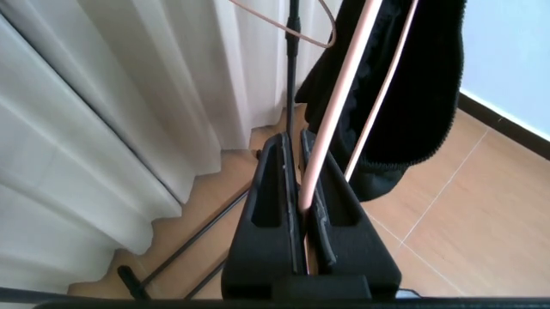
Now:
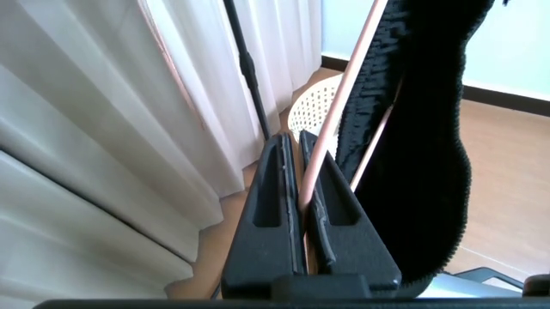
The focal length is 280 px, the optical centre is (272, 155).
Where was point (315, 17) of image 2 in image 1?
out of view
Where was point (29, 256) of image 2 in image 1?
[34, 155]
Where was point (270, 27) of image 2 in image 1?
out of view
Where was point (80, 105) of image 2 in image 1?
[111, 21]
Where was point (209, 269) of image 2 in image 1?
[196, 214]
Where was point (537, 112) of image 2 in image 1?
out of view
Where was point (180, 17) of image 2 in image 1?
out of view
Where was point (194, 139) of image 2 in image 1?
[215, 87]
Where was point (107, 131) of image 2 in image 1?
[132, 56]
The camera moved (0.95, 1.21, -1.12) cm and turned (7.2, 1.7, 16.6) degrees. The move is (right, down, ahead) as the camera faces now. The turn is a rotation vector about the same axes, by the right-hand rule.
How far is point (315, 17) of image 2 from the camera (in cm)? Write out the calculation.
In image 1: out of view, so can't triangulate
Estimated depth ≈ 147.4 cm
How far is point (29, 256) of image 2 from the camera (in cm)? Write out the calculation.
In image 1: (34, 155)
Lens distortion: small
Corrected for the turn = (34, 155) rotated by (-7.2, -1.7, -16.6) degrees = (29, 263)
Parallax in y = 263 - 256 = 7 px, too small to triangulate
Estimated depth ≈ 59.2 cm
